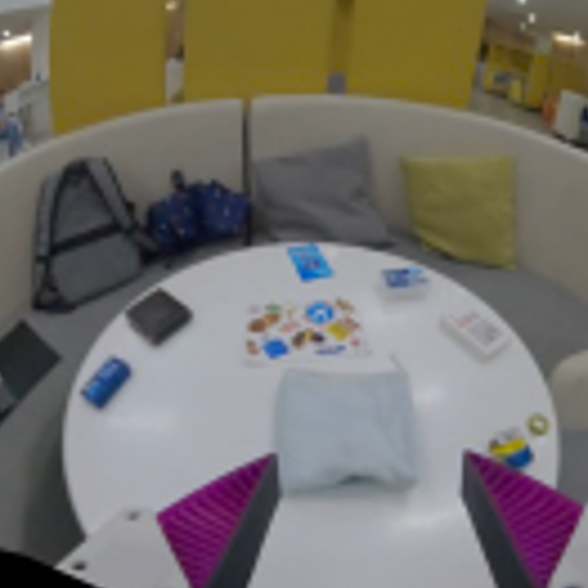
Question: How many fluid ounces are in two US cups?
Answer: Two US cups hold 16 US fluid ounces.

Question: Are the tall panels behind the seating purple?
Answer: No, they're yellow.

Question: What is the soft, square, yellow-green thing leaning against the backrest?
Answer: Cushion

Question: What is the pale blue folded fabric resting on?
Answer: The pale blue fabric is resting on the white table.

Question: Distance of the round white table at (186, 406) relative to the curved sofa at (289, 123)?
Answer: 1119 mm.

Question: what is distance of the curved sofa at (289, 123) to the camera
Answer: 1355 mm.

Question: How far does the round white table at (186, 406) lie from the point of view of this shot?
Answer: 577 mm.

